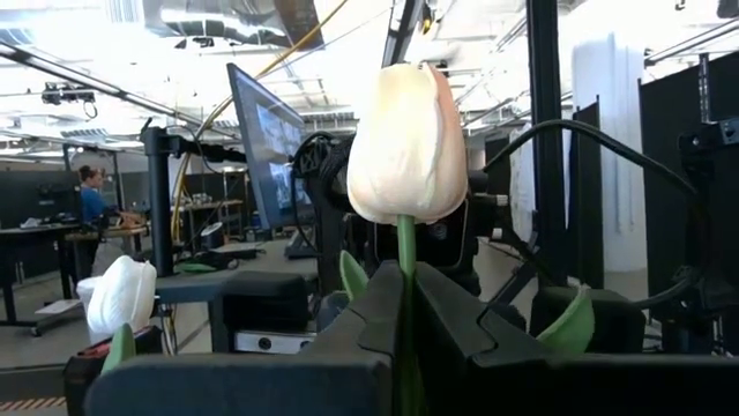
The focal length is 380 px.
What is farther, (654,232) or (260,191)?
(654,232)

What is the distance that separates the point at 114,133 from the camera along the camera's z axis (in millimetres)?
4754

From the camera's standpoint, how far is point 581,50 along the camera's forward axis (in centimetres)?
347.4

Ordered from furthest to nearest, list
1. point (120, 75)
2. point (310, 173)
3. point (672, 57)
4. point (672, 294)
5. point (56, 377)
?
point (120, 75)
point (672, 57)
point (56, 377)
point (672, 294)
point (310, 173)

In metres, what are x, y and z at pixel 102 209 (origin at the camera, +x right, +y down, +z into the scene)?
(-2.929, -0.018, 4.001)

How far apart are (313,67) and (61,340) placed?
3.807m

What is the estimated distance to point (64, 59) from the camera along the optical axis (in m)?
3.632

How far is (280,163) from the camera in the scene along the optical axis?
1.080m

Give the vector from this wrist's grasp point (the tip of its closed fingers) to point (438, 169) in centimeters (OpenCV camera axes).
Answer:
(0.6, -2.9, -1.7)

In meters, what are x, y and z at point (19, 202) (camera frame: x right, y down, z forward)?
(-3.269, -0.079, 3.415)

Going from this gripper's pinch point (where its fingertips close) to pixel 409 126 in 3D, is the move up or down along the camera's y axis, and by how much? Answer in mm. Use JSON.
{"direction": "up", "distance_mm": 40}

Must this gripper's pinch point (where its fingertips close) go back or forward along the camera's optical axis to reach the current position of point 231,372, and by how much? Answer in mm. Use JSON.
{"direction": "back", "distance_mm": 75}

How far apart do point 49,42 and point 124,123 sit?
142.5 centimetres

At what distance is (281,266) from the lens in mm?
1015

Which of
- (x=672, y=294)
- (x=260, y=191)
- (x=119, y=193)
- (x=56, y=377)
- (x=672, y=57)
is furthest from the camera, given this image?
(x=119, y=193)

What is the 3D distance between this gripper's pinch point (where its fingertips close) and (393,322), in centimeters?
4.2

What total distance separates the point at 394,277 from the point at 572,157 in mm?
3834

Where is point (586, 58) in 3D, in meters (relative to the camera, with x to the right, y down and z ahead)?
(1.990, -1.428, 3.454)

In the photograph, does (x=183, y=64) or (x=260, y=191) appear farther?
(x=183, y=64)

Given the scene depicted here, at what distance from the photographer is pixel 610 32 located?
3.294 meters

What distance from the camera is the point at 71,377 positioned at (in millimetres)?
1845

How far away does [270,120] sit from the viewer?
3.554 feet

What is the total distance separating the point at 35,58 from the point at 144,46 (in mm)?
899

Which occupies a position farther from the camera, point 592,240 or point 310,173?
point 592,240

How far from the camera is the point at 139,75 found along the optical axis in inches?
164.86

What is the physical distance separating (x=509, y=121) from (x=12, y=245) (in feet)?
18.176

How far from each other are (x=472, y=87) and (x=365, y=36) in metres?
1.770
